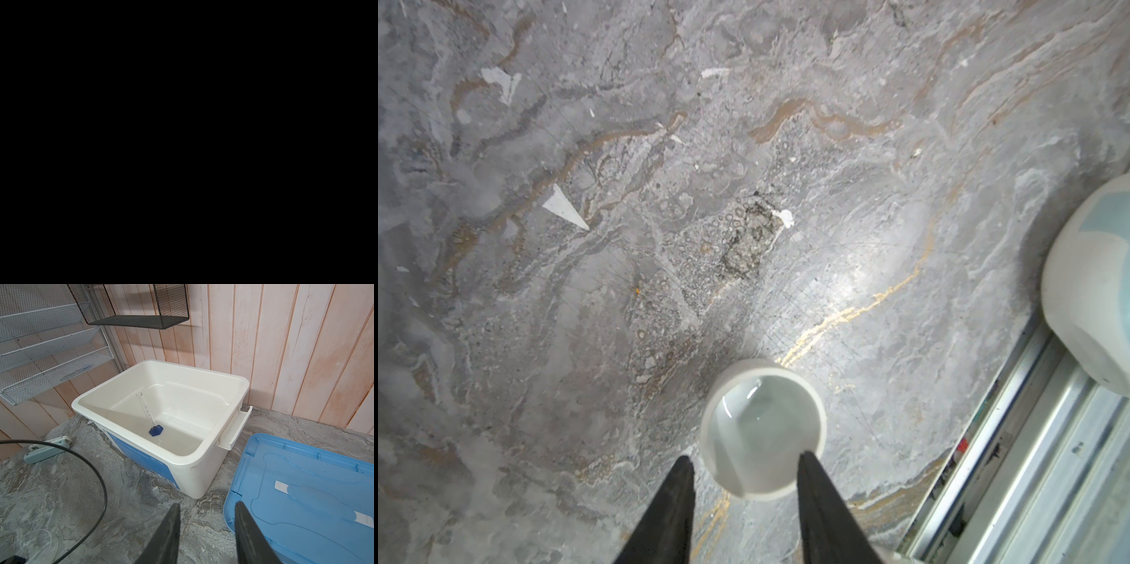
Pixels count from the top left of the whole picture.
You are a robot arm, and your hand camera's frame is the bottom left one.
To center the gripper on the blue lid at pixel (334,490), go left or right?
right
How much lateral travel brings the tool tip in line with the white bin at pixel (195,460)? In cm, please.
1.3 cm left
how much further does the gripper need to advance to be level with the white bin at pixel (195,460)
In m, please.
0.100 m
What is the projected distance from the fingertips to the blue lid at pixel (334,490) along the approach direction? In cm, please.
16.3 cm
